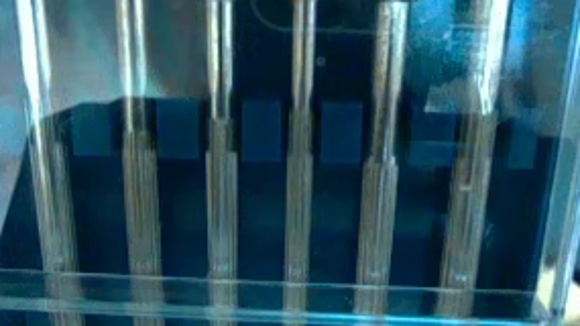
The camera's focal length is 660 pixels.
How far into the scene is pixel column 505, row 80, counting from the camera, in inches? 2.5
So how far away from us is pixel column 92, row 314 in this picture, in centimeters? 7.1
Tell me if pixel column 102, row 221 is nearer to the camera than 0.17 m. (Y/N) Y
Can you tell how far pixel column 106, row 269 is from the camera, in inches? 2.8
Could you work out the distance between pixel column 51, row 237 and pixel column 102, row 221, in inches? 0.2
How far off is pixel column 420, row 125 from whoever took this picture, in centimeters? 6.6
